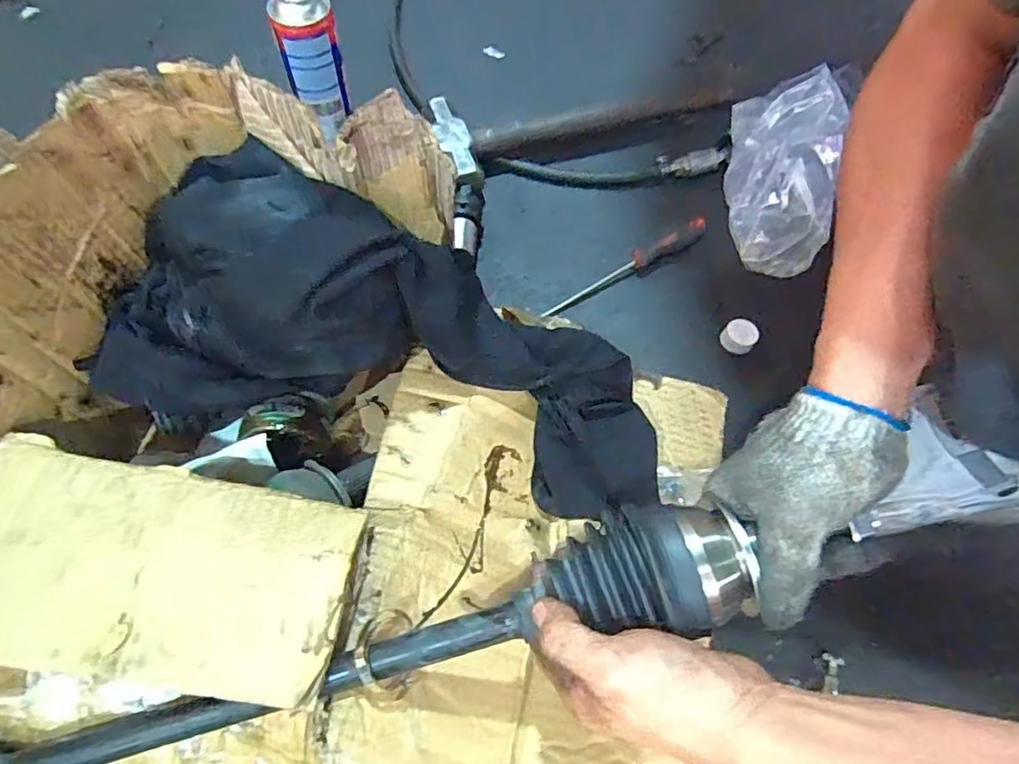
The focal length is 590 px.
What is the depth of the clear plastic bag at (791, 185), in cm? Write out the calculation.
Edge pixels: (815, 67), (776, 279)
Actual size ~ 22.5 cm
Size in pixels = sqrt((815 - 776)**2 + (279 - 67)**2) = 216 px
Distance = focal length * actual size / size in pixels = 590 * 22.5 / 216 = 61.5 cm
